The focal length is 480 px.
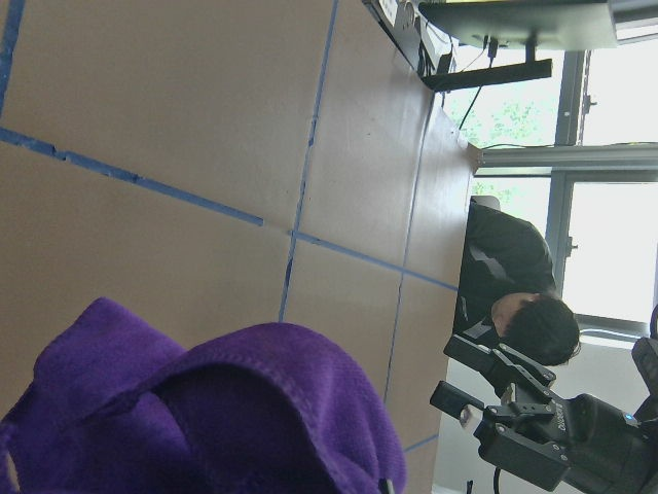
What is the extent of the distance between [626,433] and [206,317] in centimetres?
42.1

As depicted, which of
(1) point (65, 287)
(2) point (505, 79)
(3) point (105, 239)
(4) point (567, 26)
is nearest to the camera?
(1) point (65, 287)

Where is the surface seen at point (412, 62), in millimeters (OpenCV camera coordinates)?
(187, -420, 1072)

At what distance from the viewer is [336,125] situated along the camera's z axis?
0.757 m

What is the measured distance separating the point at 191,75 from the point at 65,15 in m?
0.136

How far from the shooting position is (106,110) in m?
0.431

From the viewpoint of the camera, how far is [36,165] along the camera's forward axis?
38.4 cm

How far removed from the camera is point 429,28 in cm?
119.4

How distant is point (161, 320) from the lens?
19.71 inches

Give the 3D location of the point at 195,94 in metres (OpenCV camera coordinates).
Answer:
(-0.144, -0.167, 0.515)

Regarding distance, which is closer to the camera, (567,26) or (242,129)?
(242,129)

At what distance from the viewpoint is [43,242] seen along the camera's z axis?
39.4 centimetres

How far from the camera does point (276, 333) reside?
191 mm

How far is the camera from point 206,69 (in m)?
0.524

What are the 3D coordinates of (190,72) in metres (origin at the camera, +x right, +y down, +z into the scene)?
(-0.147, -0.188, 0.507)

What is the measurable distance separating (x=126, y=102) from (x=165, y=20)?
9.8 centimetres

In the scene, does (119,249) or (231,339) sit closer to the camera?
(231,339)

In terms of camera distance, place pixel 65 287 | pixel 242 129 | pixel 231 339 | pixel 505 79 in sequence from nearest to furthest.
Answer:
pixel 231 339
pixel 65 287
pixel 242 129
pixel 505 79

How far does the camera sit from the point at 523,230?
5.100 ft

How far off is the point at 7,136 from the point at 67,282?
0.415ft

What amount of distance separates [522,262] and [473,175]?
0.367 meters

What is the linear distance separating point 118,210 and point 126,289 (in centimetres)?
7.7

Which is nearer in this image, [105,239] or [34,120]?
[34,120]
